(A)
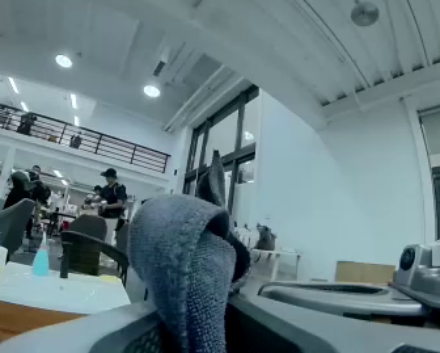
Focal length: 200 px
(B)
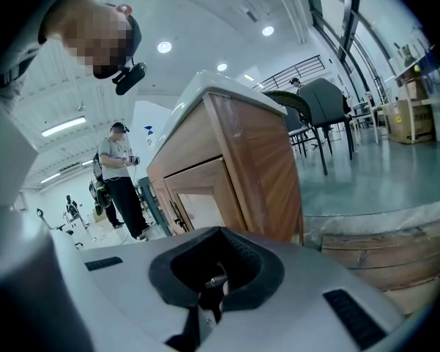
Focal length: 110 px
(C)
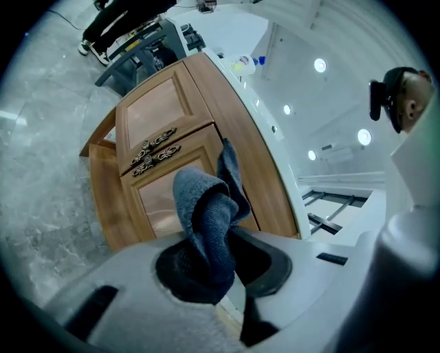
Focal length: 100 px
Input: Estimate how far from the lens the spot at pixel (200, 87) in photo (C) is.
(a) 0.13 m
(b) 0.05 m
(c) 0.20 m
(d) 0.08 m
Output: c
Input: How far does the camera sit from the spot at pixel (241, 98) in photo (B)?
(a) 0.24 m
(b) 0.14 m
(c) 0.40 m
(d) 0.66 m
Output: b
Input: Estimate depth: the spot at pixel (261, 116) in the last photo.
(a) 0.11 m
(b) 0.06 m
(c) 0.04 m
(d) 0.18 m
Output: d
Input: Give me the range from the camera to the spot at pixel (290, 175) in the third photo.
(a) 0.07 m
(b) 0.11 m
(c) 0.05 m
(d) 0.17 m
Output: d
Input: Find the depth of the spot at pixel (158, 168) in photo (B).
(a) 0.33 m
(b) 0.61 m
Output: a
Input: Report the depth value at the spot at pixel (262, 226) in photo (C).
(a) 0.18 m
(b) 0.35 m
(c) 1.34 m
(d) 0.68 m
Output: a
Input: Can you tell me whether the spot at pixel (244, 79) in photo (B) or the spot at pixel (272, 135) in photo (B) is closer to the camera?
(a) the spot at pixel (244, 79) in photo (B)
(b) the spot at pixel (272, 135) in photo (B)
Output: b
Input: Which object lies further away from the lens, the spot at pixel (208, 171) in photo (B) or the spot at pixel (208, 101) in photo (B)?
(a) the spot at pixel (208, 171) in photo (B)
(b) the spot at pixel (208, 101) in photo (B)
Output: a
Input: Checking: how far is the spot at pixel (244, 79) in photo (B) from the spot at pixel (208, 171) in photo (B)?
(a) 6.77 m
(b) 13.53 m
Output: a
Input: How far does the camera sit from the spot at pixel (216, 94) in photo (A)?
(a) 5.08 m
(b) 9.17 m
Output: a
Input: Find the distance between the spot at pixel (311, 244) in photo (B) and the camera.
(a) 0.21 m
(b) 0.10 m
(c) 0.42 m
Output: c
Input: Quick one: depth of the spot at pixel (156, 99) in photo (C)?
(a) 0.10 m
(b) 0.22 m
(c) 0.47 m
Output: b
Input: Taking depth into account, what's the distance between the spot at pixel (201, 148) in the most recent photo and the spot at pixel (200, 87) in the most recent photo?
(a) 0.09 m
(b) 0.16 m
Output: b
